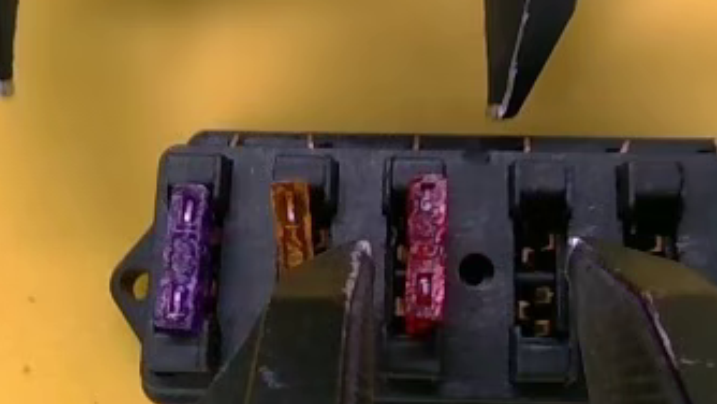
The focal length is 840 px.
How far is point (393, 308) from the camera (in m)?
0.114
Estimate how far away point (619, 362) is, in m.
0.085
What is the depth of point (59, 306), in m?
0.139
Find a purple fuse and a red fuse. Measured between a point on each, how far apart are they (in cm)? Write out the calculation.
Purple fuse: at (185, 258), depth ≈ 11.2 cm
Red fuse: at (428, 198), depth ≈ 11.5 cm
Difference in the image plane ≈ 3.3 cm
Depth difference = 11.5 - 11.2 = 0.3 cm
Straight-line distance = sqrt(difference in the image plane^2 + depth difference^2) = sqrt(3.3^2 + 0.3^2) = 3.3 cm
